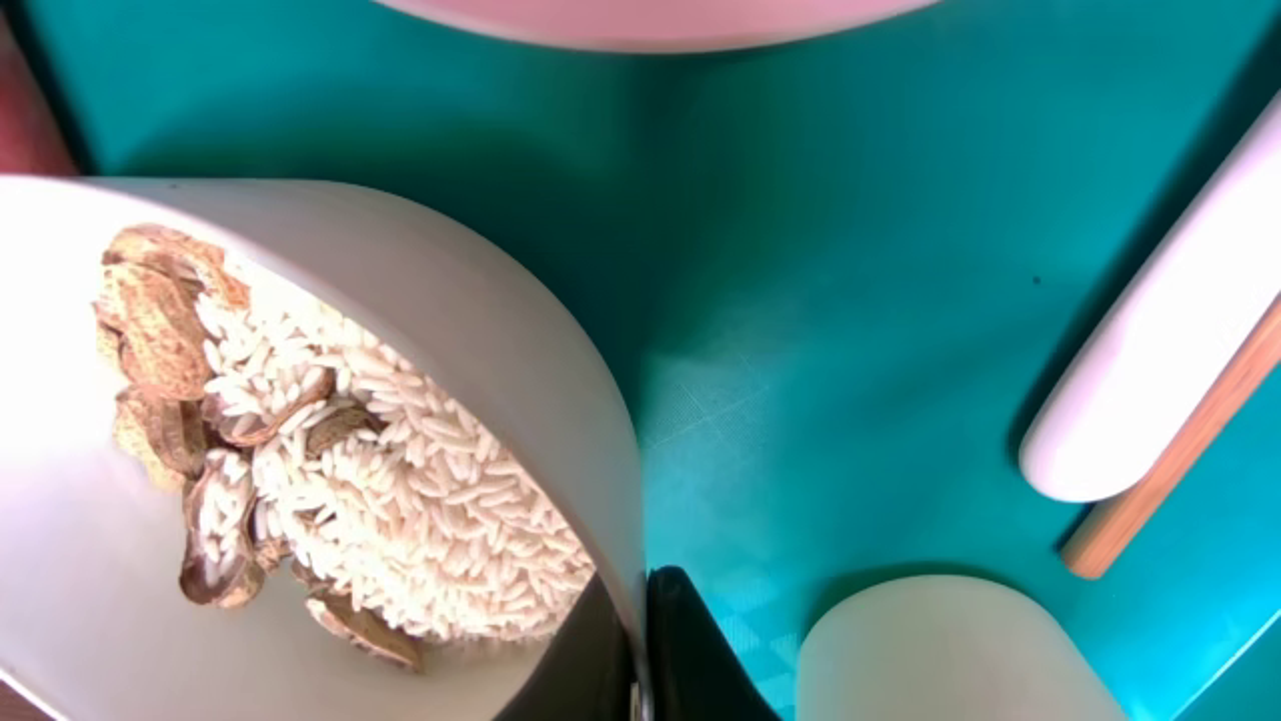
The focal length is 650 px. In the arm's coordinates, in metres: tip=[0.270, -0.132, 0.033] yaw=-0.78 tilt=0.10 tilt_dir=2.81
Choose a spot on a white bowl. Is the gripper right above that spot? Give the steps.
White bowl: at (123, 653)
Going straight down, the gripper lands at: (655, 444)
Gap right in the image ≈ -0.096 m
Gap up in the image ≈ -0.030 m
Image right, in the arm's axes = (cos(yaw), sin(yaw)) = (cos(-0.78), sin(-0.78)) = (0.711, -0.703)
Image up, in the arm's axes = (-sin(yaw), cos(yaw)) = (0.703, 0.711)
Move = gap right × image right + gap up × image up = -0.096 × (0.711, -0.703) + (-0.030) × (0.703, 0.711) = (-0.089, 0.046) m
Goal = tip + move = (0.270, -0.132) + (-0.089, 0.046) = (0.181, -0.086) m
Distance to move = √((-0.089)² + 0.046²) = 0.100 m
Lined up (within 0.02 m)? 0.100 ≥ 0.02, so no
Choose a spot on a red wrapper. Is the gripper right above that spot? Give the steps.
Red wrapper: at (33, 149)
Going straight down, the gripper lands at: (655, 444)
Gap right in the image ≈ -0.098 m
Gap up in the image ≈ 0.055 m
Image right, in the arm's axes = (cos(yaw), sin(yaw)) = (cos(-0.78), sin(-0.78)) = (0.711, -0.703)
Image up, in the arm's axes = (-sin(yaw), cos(yaw)) = (0.703, 0.711)
Move = gap right × image right + gap up × image up = -0.098 × (0.711, -0.703) + 0.055 × (0.703, 0.711) = (-0.031, 0.108) m
Goal = tip + move = (0.270, -0.132) + (-0.031, 0.108) = (0.239, -0.024) m
Distance to move = √((-0.031)² + 0.108²) = 0.112 m
Lined up (within 0.02 m)? 0.112 ≥ 0.02, so no
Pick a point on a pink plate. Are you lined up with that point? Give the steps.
Pink plate: at (673, 33)
Going straight down, the gripper lands at: (655, 444)
Gap right in the image ≈ 0.003 m
Gap up in the image ≈ 0.073 m
Image right, in the arm's axes = (cos(yaw), sin(yaw)) = (cos(-0.78), sin(-0.78)) = (0.711, -0.703)
Image up, in the arm's axes = (-sin(yaw), cos(yaw)) = (0.703, 0.711)
Move = gap right × image right + gap up × image up = 0.003 × (0.711, -0.703) + 0.073 × (0.703, 0.711) = (0.053, 0.050) m
Goal = tip + move = (0.270, -0.132) + (0.053, 0.050) = (0.323, -0.082) m
Distance to move = √(0.053² + 0.050²) = 0.073 m
Lined up (within 0.02 m)? 0.073 ≥ 0.02, so no
